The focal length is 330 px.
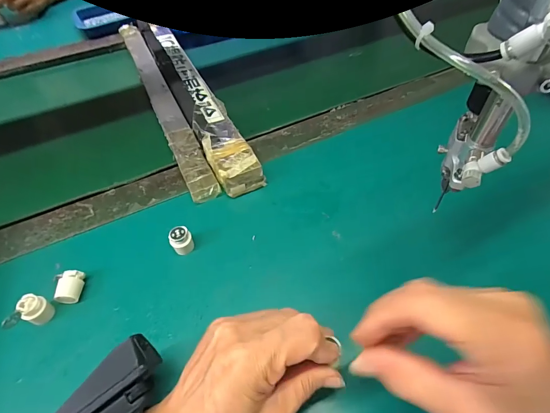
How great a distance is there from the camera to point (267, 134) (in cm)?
45.2

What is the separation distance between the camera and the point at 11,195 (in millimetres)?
497

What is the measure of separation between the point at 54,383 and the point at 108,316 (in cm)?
6.1

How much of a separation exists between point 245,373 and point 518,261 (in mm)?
285

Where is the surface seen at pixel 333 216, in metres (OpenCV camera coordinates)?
(0.065, 0.011, 0.360)

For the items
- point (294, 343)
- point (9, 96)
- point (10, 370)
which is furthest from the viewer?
point (9, 96)

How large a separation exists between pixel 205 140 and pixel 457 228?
30.2 centimetres

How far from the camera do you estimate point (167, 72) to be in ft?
1.71

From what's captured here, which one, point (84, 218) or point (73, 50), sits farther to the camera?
point (73, 50)

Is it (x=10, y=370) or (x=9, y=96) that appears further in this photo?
(x=9, y=96)

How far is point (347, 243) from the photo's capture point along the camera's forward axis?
1.109ft

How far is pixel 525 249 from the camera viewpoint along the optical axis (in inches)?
12.59

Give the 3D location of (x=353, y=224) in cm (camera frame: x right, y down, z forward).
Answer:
(8.4, 2.0, 34.9)

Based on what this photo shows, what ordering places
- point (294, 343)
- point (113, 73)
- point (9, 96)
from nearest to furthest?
1. point (294, 343)
2. point (9, 96)
3. point (113, 73)

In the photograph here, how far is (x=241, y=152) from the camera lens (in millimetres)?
388

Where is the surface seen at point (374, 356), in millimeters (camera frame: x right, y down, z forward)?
(57, 86, 186)

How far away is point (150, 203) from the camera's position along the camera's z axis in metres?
0.38

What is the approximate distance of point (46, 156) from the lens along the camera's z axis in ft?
1.62

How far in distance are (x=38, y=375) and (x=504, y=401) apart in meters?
0.33

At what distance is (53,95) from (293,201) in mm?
907

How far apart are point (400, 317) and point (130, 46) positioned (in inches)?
26.03

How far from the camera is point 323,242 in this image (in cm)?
34.2

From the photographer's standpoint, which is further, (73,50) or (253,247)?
(73,50)
